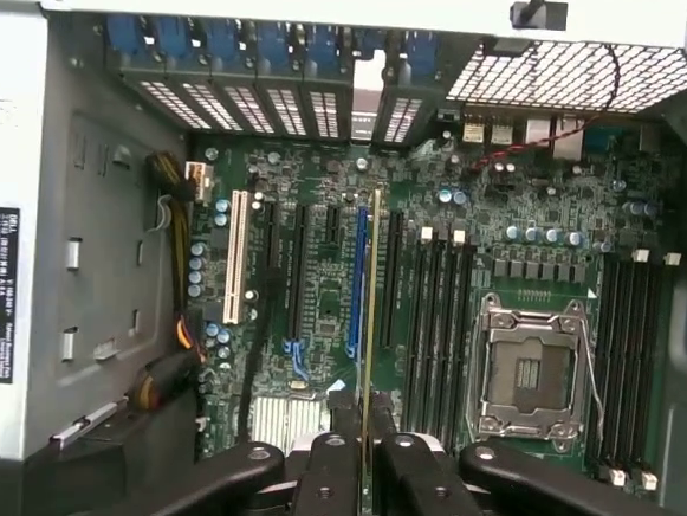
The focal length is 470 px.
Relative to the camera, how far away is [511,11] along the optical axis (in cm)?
16.0

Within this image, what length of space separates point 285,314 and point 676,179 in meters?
0.277

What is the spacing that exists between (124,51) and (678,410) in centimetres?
37.6

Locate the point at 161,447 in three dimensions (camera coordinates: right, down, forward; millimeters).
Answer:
(-96, 100, 240)

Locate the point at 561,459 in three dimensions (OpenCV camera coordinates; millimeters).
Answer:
(146, 136, 310)

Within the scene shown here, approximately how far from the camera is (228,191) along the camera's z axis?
313mm

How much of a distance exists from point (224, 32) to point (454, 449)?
27.9 centimetres

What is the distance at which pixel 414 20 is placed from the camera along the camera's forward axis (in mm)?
159

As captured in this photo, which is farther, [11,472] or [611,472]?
[611,472]

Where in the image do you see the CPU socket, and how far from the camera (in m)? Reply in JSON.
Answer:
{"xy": [529, 375], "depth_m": 0.309}

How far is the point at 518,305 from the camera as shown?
0.310m

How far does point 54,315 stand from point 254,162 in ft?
0.543

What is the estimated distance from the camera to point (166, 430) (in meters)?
0.245

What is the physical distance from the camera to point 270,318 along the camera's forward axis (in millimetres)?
311

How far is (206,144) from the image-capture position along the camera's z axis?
0.314 metres

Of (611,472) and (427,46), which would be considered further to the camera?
(611,472)

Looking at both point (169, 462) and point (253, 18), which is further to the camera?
point (169, 462)

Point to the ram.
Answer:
(373, 317)

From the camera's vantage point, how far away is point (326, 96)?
0.221 m
